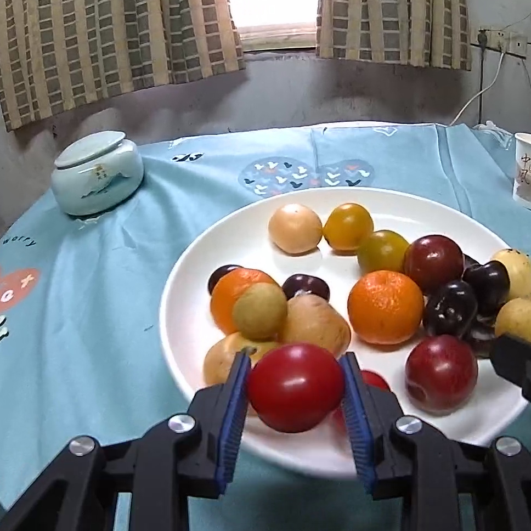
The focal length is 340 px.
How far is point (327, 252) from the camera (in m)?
0.280
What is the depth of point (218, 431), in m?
0.078
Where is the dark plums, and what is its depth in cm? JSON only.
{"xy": [450, 309], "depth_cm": 16.9}
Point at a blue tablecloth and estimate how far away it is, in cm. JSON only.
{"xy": [62, 343], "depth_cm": 21.4}
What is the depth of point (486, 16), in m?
0.725
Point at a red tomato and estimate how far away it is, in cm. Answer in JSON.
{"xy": [295, 386], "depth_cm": 9.9}
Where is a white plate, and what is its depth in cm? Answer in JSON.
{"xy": [182, 310], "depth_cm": 21.0}
